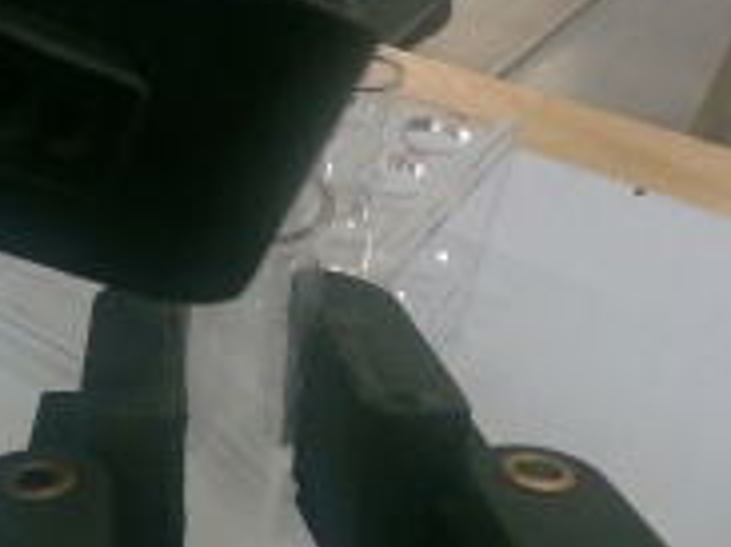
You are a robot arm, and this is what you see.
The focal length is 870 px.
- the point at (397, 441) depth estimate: 0.077 metres
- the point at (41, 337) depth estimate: 0.252 metres
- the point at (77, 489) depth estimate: 0.066 metres
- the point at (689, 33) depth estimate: 2.441 metres
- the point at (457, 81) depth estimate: 0.475 metres
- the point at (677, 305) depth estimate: 0.313 metres
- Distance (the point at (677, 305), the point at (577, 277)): 0.032 metres
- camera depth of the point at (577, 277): 0.317 metres
